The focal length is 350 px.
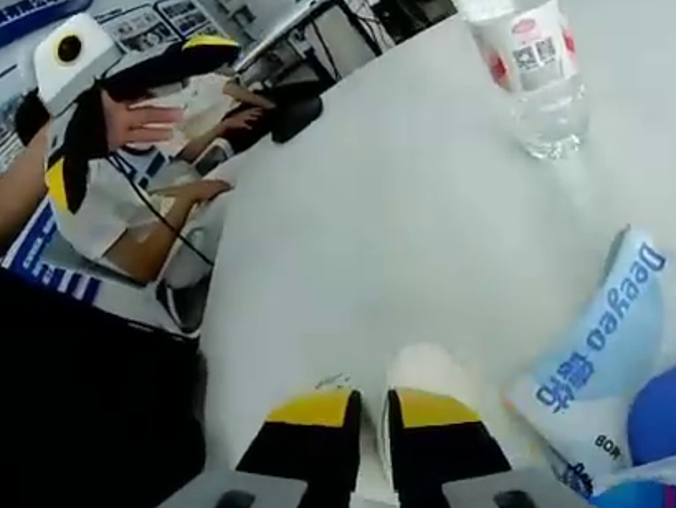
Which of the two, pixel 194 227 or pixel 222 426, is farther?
pixel 194 227

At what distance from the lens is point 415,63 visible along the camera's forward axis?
0.434 metres

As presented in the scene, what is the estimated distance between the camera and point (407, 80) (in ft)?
1.366

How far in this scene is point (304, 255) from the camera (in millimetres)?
329

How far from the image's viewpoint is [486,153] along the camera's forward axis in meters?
0.257

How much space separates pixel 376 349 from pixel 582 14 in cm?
45.2

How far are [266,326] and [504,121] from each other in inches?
10.93

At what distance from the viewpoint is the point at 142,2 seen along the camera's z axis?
2.755 m

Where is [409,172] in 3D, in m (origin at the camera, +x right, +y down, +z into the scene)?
(0.063, -0.072, 0.303)

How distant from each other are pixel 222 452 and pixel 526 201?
0.306 m

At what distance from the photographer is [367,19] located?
162.2 cm

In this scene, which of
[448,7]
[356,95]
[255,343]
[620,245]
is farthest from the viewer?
[448,7]

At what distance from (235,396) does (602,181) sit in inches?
12.95

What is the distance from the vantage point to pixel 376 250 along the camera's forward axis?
0.902 ft

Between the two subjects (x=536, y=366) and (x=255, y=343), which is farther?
(x=255, y=343)

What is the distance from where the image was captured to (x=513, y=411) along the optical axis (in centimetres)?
14.7

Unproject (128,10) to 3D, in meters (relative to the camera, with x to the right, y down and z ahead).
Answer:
(-2.316, -2.515, 2.540)
